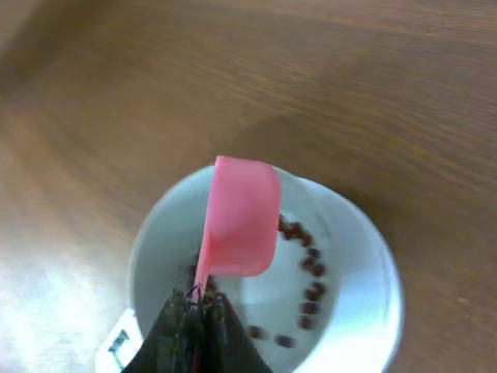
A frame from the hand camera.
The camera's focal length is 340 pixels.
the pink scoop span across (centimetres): 2.4
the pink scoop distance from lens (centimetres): 11.0
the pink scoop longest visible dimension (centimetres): 4.0
